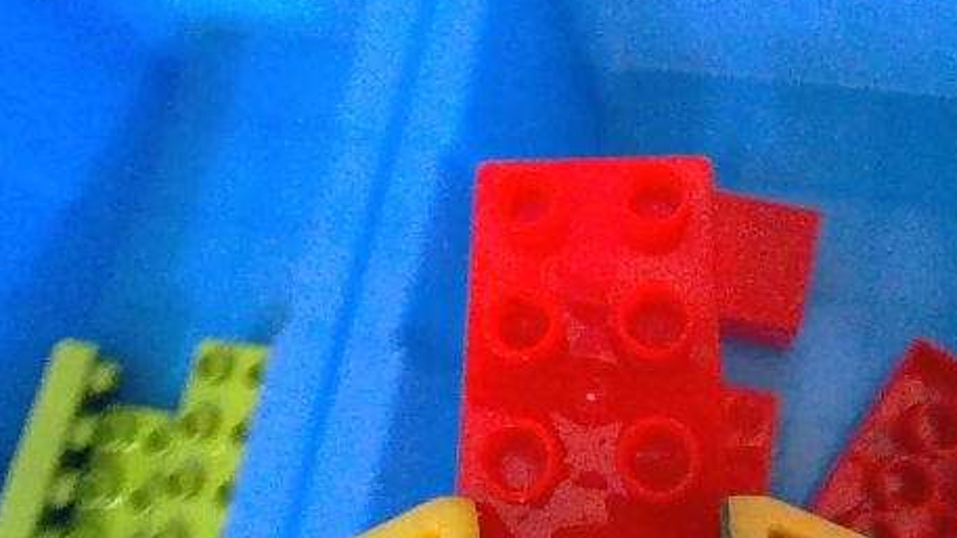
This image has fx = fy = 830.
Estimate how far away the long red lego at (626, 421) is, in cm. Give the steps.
Real size ≈ 2.9 cm
Endpoints: (464, 419), (724, 423)
Size in the image = √((724 - 464)² + (423 - 419)²) = 260 px
Distance = focal length × real size / size in the image = 830 × 2.9 / 260 = 9.3 cm
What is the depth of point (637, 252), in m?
0.10
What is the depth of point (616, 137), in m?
0.26
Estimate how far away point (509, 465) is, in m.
0.09
